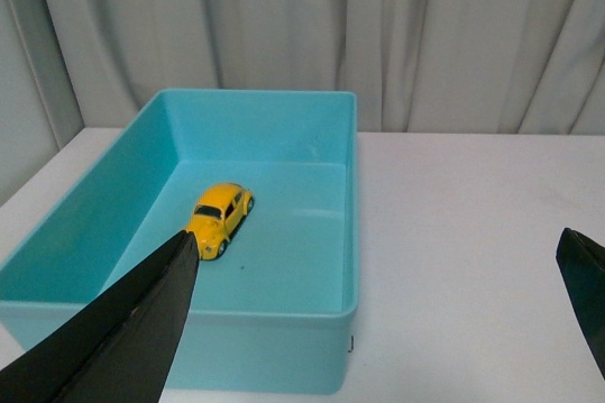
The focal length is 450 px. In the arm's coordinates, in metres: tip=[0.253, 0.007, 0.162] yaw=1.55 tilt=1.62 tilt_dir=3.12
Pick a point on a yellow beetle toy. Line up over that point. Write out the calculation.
Yellow beetle toy: pixel (221, 217)
Going straight down, the gripper lands: below the picture
Error right in the picture ≈ -0.109 m
Error up in the picture ≈ 0.268 m
Picture right, in the arm's axes = (cos(yaw), sin(yaw)) = (cos(1.55), sin(1.55)) = (0.021, 1.000)
Picture up, in the arm's axes = (-sin(yaw), cos(yaw)) = (-1.000, 0.021)
Move = error right × picture right + error up × picture up = -0.109 × (0.021, 1.000) + 0.268 × (-1.000, 0.021) = (-0.270, -0.103) m
Goal = tip + move = (0.253, 0.007) + (-0.270, -0.103) = (-0.017, -0.096) m
Distance to move = √((-0.270)² + (-0.103)²) = 0.289 m
Lined up to begin with (within 0.02 m)? 0.289 ≥ 0.02, so no
